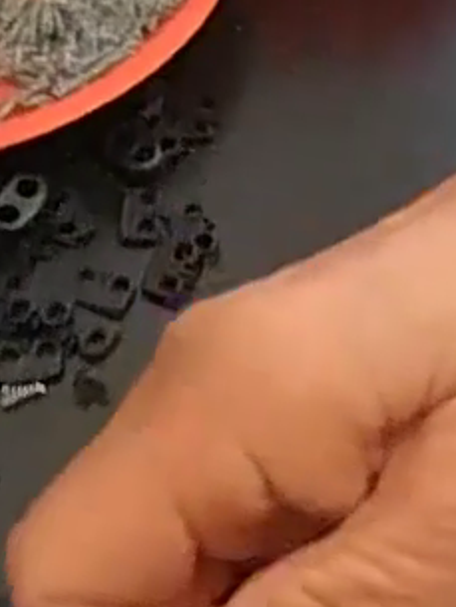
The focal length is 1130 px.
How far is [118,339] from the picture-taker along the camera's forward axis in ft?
0.976

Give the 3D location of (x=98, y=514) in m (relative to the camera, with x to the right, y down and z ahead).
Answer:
(-0.018, 0.029, 0.157)

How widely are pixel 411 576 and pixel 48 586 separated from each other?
0.049 m

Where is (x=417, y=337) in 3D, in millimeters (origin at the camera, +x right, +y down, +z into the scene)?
(25, 4, 156)

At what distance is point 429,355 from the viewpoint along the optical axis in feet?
0.509

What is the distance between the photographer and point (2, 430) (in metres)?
0.280

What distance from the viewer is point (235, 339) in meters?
0.157

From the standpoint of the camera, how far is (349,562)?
0.486 feet

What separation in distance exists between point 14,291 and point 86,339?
0.082 feet

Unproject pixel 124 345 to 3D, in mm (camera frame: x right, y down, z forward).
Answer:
(-27, 11, 295)

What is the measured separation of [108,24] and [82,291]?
8.8 cm

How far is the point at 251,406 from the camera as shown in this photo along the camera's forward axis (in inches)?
5.99

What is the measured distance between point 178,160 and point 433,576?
0.199 m

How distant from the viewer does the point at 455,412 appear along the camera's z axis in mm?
155

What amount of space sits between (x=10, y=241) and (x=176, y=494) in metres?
0.170

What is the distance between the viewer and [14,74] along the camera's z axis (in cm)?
34.5

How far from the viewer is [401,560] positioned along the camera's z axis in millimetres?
148
